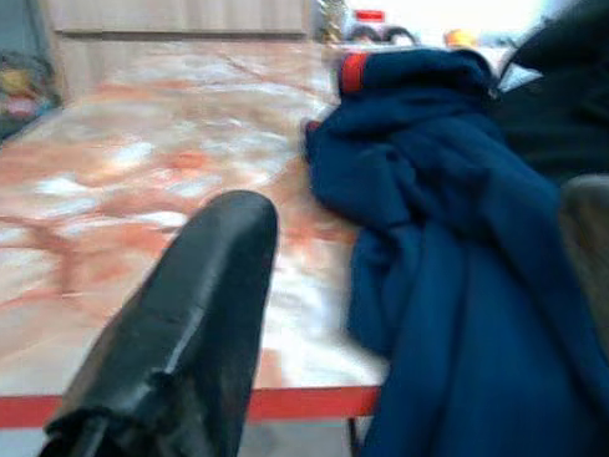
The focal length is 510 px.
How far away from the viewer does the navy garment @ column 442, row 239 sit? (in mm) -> Somewhere near 256 mm.
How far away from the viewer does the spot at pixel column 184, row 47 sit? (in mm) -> Somewhere near 905 mm.
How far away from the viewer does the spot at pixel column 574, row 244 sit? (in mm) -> Somewhere near 90 mm.
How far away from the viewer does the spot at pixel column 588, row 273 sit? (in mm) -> Somewhere near 87 mm.
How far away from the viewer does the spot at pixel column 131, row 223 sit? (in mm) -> Somewhere near 334 mm.
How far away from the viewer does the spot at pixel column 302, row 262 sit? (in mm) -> Somewhere near 287 mm.
